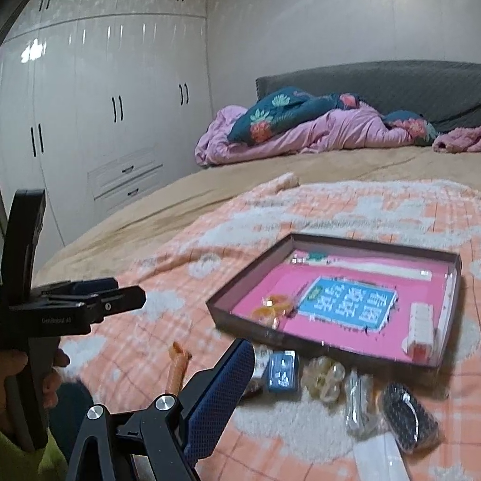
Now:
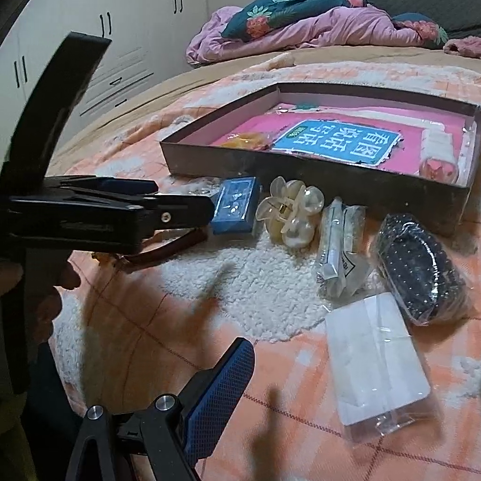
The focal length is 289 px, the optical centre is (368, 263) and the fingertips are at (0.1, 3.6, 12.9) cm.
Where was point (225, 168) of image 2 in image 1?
[268, 338]
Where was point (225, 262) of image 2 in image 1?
[282, 412]
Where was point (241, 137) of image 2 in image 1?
[271, 300]
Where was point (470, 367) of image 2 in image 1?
[440, 472]
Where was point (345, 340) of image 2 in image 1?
[366, 462]
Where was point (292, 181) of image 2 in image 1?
[322, 358]
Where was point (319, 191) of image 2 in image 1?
[341, 366]
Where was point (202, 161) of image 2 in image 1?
[248, 328]
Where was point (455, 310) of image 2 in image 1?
[430, 441]
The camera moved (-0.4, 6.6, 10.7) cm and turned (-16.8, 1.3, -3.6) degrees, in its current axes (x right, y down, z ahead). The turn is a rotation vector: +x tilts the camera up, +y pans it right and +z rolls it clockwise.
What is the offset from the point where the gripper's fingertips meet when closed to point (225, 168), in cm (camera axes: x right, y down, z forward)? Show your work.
In image 1: (268, 338)
Lens distortion: too large to triangulate
Depth ≈ 21.5 cm
Right of the camera ≈ -12.3 cm
Down from the camera ≈ -8.1 cm
Offset = (right, down, depth) - fingertips = (-12.3, -8.1, 21.5) - (0.1, 3.6, 12.9) = (-12.4, -11.7, 8.6) cm
Is that point where the fingertips would close? no
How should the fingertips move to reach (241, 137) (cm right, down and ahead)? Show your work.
In image 1: (271, 300)
Lens distortion: too large to triangulate
Depth ≈ 26.9 cm
Right of the camera ≈ -13.8 cm
Down from the camera ≈ -13.7 cm
Offset = (right, down, depth) - fingertips = (-13.8, -13.7, 26.9) - (0.1, 3.6, 12.9) = (-13.9, -17.3, 14.0) cm
Is that point where the fingertips would close? no
